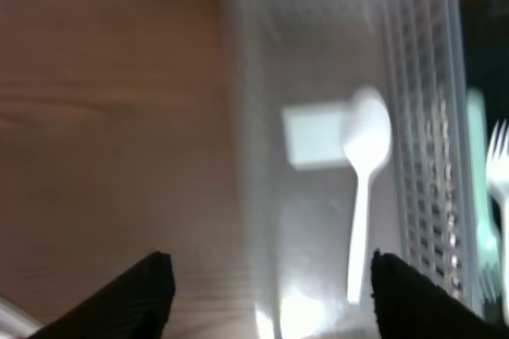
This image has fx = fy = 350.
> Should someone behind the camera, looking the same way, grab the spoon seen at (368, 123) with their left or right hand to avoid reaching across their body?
Right
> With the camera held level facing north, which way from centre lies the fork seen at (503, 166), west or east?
East
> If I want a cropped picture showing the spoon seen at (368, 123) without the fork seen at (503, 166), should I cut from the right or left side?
Right
